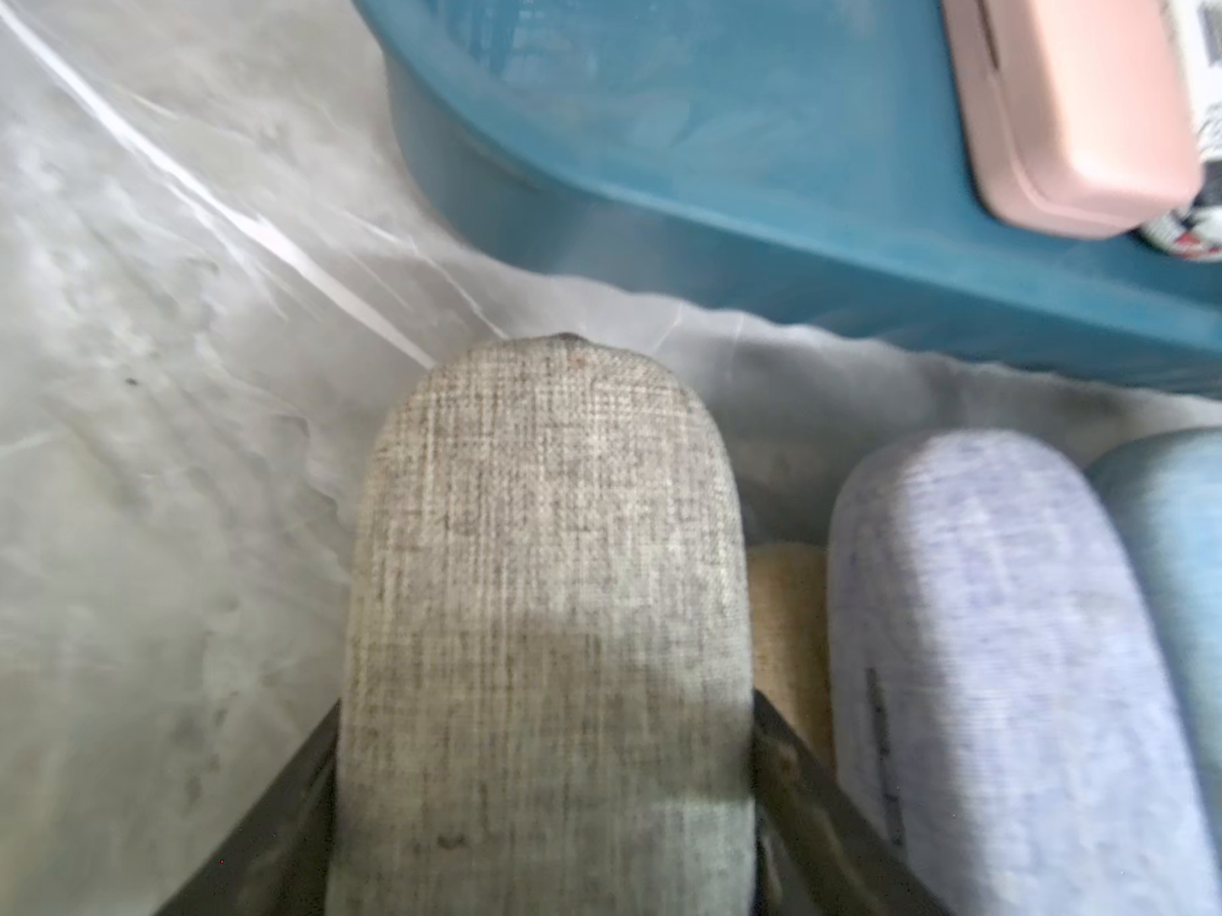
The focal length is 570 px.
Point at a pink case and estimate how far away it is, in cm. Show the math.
Pixel: (1078, 124)
Edge pixels: (958, 82), (1168, 40)
Size in pixels = sqrt((1168 - 958)^2 + (82 - 40)^2) = 214 px
True size ≈ 7.0 cm
Distance from the camera = focal length * true size / size in pixels = 570 * 7.0 / 214 = 18.6 cm
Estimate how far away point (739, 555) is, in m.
0.08
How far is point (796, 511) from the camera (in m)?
0.16
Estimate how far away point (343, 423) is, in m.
0.14
